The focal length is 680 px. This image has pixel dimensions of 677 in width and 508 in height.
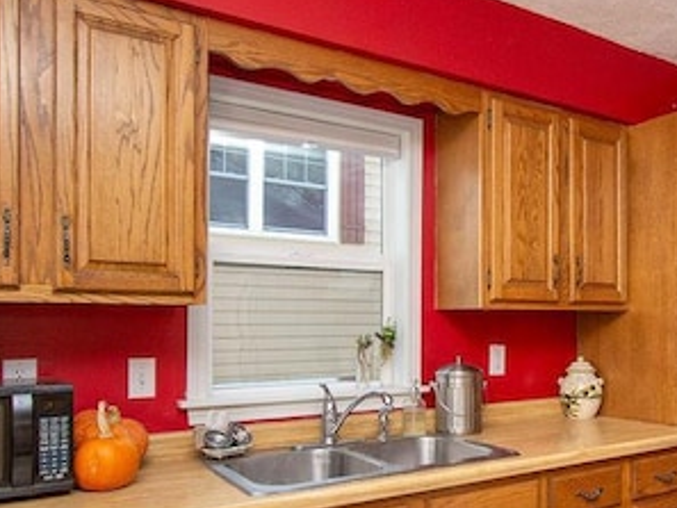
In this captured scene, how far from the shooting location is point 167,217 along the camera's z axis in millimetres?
1966

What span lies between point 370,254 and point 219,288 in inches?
23.0

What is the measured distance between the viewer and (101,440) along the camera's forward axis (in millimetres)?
1814

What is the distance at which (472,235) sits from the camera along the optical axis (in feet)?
8.10

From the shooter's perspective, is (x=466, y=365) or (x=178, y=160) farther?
(x=466, y=365)

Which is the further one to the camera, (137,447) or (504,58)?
(504,58)

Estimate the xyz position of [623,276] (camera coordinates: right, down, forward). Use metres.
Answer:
(1.19, 0.09, 2.68)

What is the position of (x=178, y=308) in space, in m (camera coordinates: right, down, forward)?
(-0.48, 0.18, 2.25)

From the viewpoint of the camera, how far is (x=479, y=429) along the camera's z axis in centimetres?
247

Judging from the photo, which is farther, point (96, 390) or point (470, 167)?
point (470, 167)

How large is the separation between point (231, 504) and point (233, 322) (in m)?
0.87

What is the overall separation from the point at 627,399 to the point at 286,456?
1445 mm

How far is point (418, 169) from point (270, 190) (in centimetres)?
58

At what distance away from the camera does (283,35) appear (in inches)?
87.0

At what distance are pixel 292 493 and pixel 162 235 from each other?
0.77 meters

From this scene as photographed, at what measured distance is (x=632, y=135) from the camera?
274 centimetres

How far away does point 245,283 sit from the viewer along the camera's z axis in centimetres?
244

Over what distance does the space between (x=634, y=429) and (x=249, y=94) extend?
1854 mm

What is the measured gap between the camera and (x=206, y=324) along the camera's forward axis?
2299mm

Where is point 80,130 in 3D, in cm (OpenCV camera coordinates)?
(-62, -30, 190)

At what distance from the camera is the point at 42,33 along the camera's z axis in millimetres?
1884
